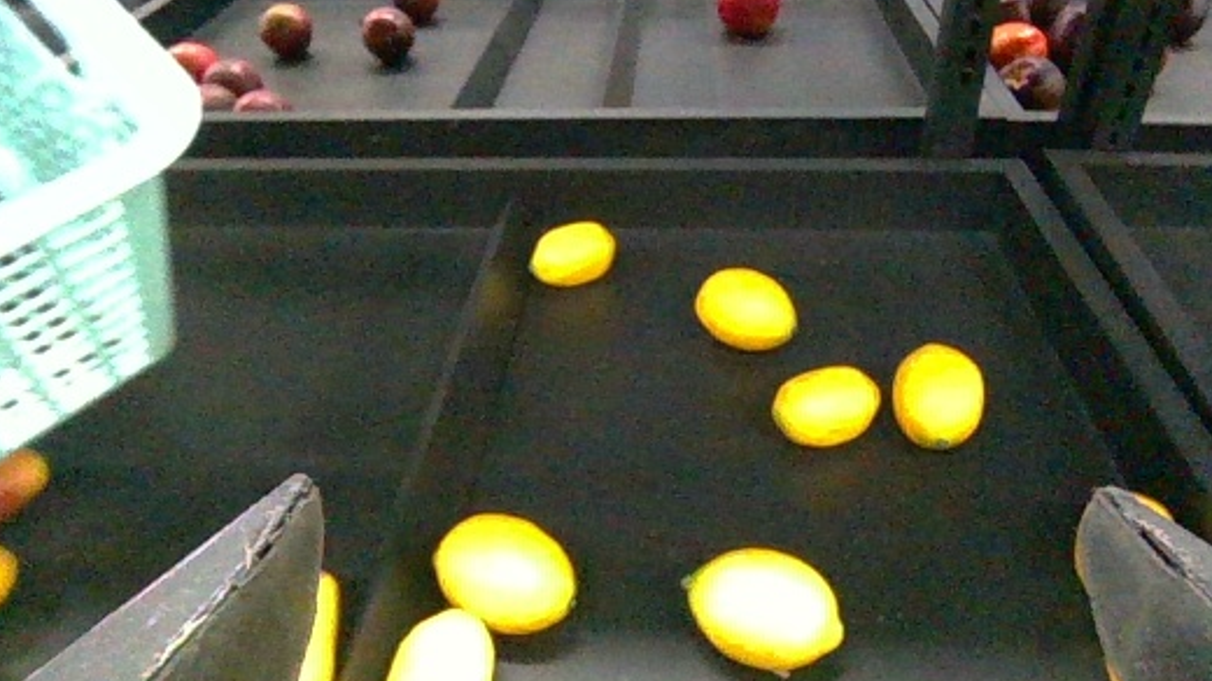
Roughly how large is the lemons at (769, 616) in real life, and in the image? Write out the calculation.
Real size ≈ 7.6 cm
Endpoints: (736, 551), (796, 670)
Size in pixels = sqrt((796 - 736)^2 + (670 - 551)^2) = 133 px
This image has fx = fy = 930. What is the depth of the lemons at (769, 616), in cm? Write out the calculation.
Distance from the camera = focal length * real size / size in pixels = 930 * 7.6 / 133 = 53.1 cm
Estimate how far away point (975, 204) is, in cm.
94.5
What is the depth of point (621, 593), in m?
0.61
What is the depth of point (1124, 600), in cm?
9.2
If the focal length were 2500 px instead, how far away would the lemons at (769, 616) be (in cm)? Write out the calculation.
Distance from the camera = focal length * real size / size in pixels = 2500 * 7.6 / 133 = 142.9 cm
